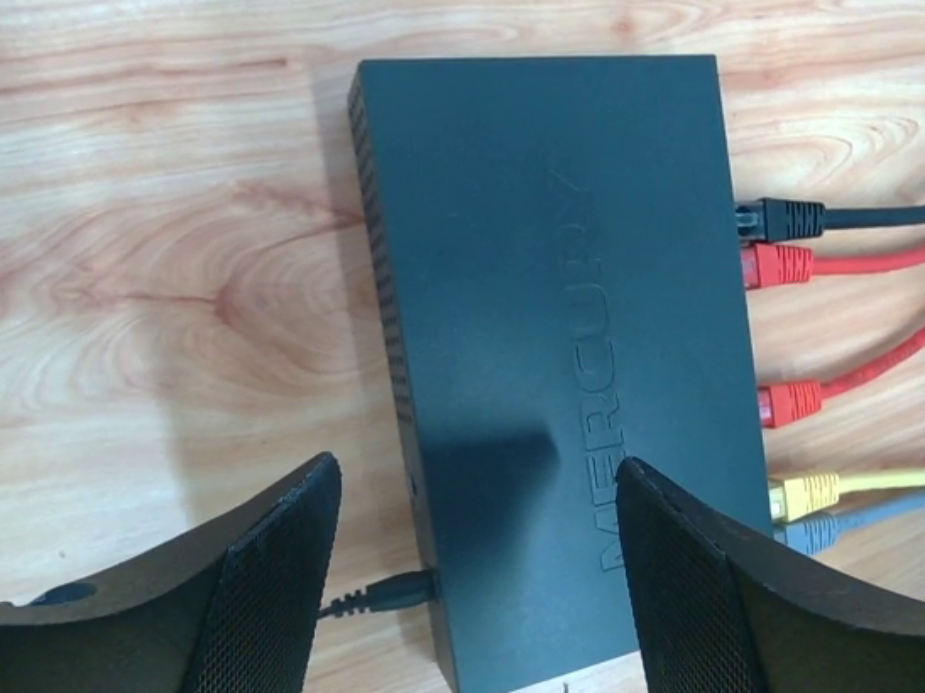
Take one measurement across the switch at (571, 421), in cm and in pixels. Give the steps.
Real size ~ 15.7 cm
Edge pixels: (532, 58), (598, 663)
Size in pixels = sqrt((598 - 532)**2 + (663 - 58)**2) = 609 px
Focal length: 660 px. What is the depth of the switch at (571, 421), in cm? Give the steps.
Distance from the camera = focal length * real size / size in pixels = 660 * 15.7 / 609 = 17.0 cm
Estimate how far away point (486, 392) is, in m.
0.163
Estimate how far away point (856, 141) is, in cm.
22.7
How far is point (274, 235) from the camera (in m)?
0.170
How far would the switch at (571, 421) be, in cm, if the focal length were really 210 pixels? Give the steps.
Distance from the camera = focal length * real size / size in pixels = 210 * 15.7 / 609 = 5.4 cm
